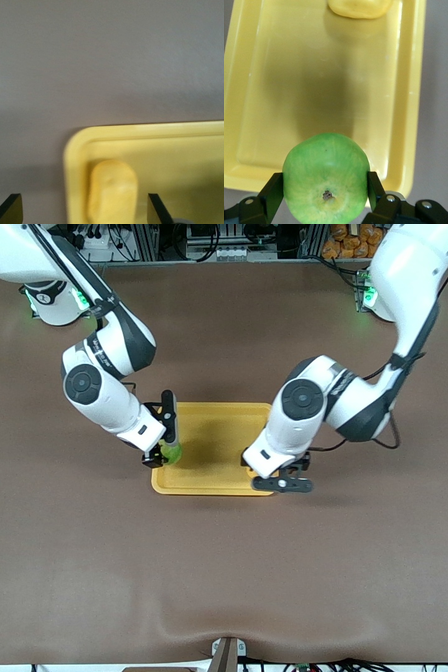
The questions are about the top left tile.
**Question:** how far forward along the approach axis is the potato near <112, 198> relative to the finger tips
(A) 81 millimeters (B) 54 millimeters (C) 120 millimeters
**Answer:** A

**Question:** gripper to the potato near <112, 198>: go left or go right?
(A) right (B) left
**Answer:** A

